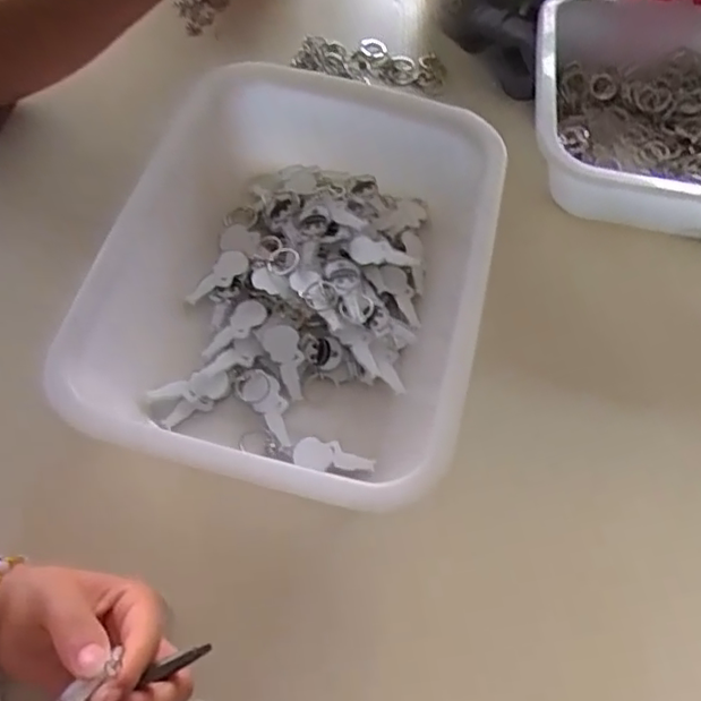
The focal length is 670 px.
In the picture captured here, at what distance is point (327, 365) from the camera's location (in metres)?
0.49

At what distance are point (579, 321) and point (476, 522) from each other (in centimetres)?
18.1

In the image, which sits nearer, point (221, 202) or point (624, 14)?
point (221, 202)

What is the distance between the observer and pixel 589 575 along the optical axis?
1.603 feet

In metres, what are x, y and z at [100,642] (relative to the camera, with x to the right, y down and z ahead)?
(-0.113, 0.132, 0.304)

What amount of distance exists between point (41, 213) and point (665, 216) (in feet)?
1.72

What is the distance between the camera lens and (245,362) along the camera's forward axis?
0.49m

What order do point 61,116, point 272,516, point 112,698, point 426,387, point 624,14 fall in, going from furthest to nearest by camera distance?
point 624,14 → point 61,116 → point 272,516 → point 426,387 → point 112,698

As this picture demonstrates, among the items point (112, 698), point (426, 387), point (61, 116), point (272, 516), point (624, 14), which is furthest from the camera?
point (624, 14)

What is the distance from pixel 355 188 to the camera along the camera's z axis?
576mm

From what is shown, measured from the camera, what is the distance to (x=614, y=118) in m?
0.67

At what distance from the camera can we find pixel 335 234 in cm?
52.0

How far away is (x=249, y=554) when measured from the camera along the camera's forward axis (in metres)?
0.54

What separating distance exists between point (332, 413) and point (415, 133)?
0.25m

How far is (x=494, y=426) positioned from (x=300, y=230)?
21.5cm

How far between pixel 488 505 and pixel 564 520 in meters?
0.06

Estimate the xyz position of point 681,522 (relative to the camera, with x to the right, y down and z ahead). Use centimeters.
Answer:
(23.8, 12.4, 48.6)

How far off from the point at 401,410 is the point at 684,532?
0.22m

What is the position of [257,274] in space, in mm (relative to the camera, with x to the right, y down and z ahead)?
(-71, -58, 513)

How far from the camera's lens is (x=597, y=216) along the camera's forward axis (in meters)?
0.58

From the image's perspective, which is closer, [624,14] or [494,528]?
[494,528]

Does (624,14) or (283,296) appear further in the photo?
(624,14)

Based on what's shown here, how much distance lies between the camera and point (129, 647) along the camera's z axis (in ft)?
1.01
